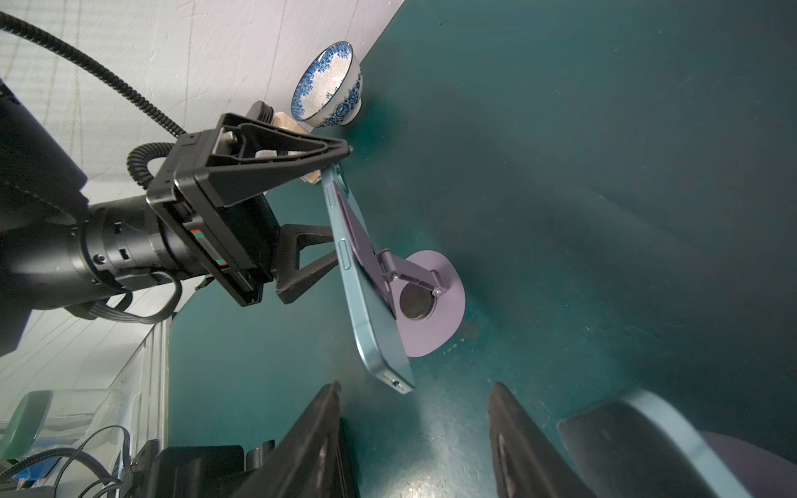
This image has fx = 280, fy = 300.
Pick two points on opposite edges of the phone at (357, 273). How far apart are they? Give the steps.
Real size ≈ 12.3 cm
Edges: (324, 169), (394, 388)
Size in the image = √((394 − 324)² + (388 − 169)²) = 230 px
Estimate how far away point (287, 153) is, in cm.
18.9
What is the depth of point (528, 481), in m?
0.064
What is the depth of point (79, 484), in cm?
42.5
